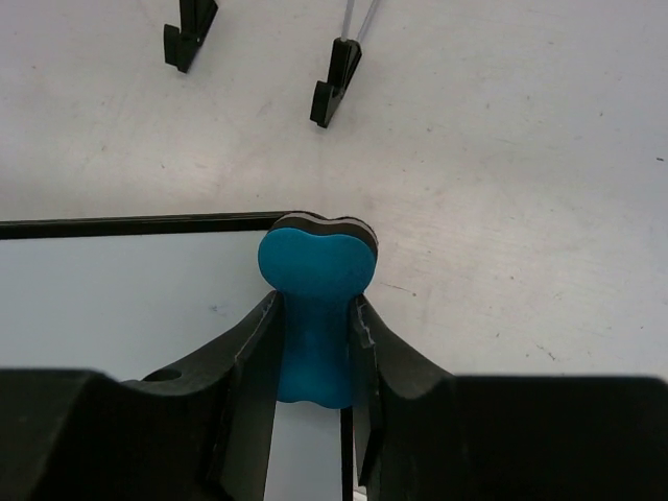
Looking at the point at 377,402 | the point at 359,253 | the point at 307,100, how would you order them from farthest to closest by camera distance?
the point at 307,100
the point at 359,253
the point at 377,402

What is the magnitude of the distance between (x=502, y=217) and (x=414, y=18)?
0.182m

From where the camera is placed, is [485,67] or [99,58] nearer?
[485,67]

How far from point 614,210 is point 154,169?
37.7cm

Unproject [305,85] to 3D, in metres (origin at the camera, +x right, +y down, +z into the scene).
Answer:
(-0.025, -0.148, 0.351)

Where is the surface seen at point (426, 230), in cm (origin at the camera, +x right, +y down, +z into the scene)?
(7.2, -2.1, 31.8)

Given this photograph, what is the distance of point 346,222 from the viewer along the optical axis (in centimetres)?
13.7

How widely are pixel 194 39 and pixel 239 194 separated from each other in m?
0.148

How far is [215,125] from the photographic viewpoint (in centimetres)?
36.3

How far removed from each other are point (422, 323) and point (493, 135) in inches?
6.14

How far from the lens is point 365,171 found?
0.332m

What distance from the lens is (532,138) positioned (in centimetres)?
31.1

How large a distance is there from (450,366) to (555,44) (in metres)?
0.262

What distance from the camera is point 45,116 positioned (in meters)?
0.399

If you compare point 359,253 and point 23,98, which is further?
point 23,98

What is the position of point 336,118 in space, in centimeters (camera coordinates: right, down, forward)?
(0.2, -11.6, 34.2)

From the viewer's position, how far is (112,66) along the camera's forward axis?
0.391 meters

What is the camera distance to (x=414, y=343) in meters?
0.311

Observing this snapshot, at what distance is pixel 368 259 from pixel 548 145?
0.810 feet

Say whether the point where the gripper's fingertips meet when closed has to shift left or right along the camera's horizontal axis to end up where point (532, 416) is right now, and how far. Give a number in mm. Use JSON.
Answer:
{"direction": "right", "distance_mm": 23}

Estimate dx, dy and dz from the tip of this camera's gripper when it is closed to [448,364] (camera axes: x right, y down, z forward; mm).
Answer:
(91, 64, 155)

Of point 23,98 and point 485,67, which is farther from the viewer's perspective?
point 23,98

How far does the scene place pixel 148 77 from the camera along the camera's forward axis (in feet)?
1.251

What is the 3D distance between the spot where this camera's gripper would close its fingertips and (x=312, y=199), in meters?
0.200

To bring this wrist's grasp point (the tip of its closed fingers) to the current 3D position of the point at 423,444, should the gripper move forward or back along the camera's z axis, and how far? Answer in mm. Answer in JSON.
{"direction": "back", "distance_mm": 98}

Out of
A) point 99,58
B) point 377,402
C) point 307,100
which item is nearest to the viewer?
point 377,402

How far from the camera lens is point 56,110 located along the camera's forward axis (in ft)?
1.304
